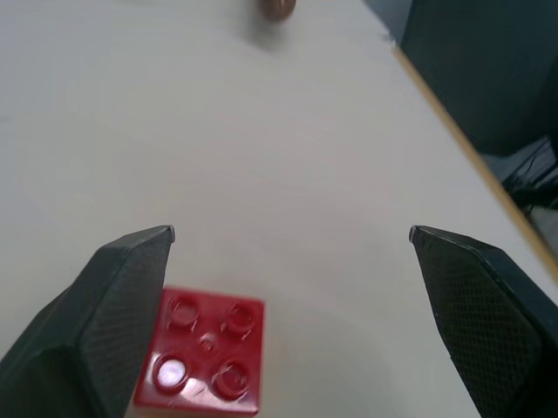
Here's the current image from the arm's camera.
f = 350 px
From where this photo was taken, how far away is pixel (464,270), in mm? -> Estimated at 75 millimeters.
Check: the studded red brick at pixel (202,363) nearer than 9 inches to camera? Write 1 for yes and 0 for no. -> 1
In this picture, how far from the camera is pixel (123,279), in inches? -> Approximately 2.6 inches.
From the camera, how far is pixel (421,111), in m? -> About 0.276 meters.
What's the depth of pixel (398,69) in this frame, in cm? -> Estimated at 31.9 centimeters.
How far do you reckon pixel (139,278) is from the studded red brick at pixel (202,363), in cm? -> Looks like 3.4 centimeters.
